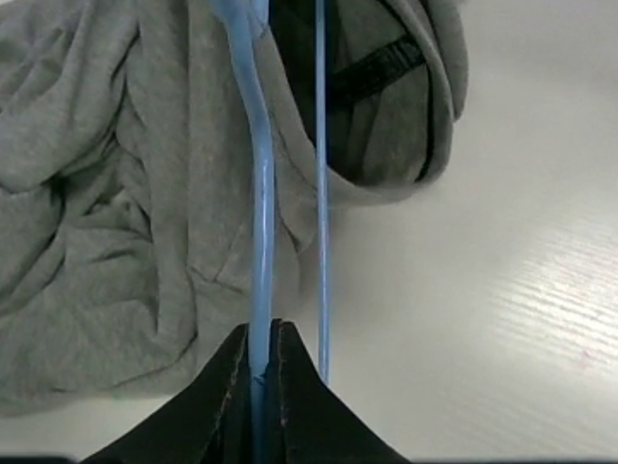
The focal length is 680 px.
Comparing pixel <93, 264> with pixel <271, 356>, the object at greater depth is pixel <93, 264>.
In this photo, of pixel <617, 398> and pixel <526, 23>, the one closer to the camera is pixel <617, 398>.
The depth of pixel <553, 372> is 34cm.
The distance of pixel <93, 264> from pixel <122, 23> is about 15cm.
